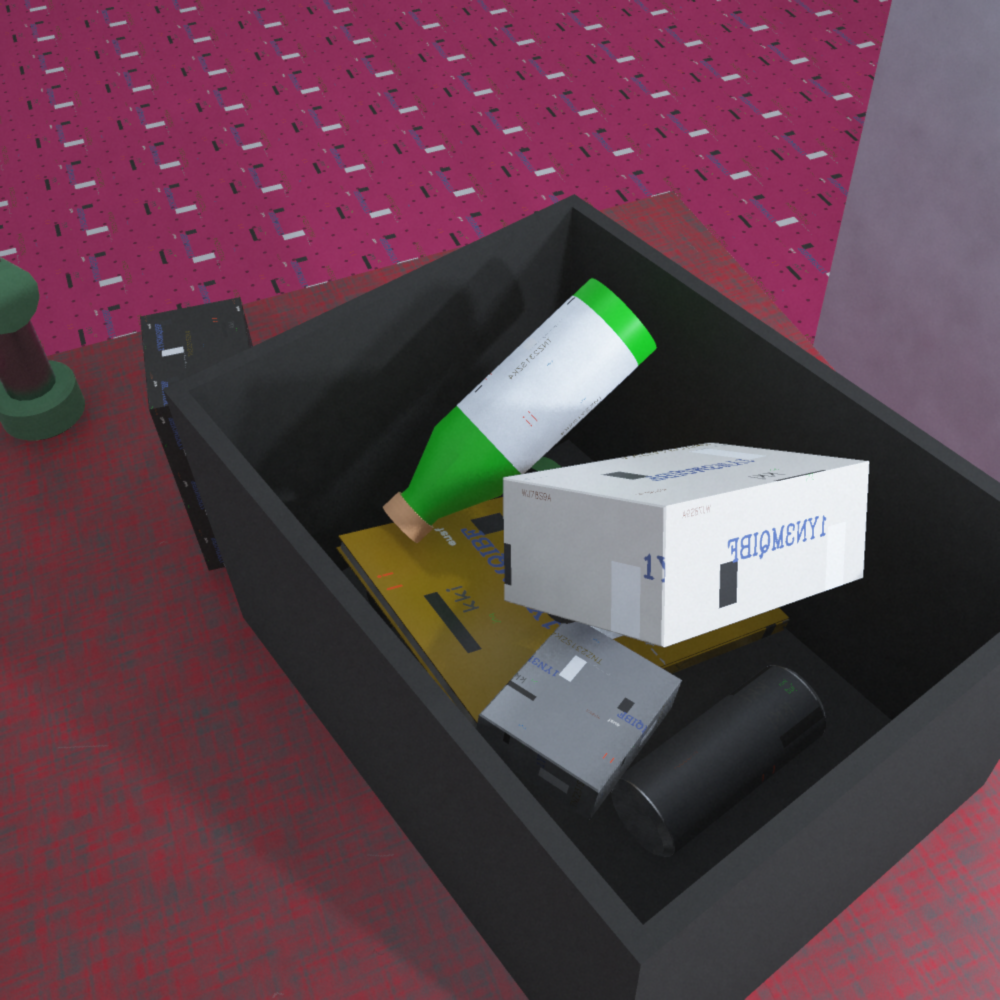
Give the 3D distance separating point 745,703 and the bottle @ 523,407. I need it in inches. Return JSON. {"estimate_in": 8.8}
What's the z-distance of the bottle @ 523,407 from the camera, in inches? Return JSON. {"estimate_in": 25.1}
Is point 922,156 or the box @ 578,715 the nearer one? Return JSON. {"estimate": "box @ 578,715"}
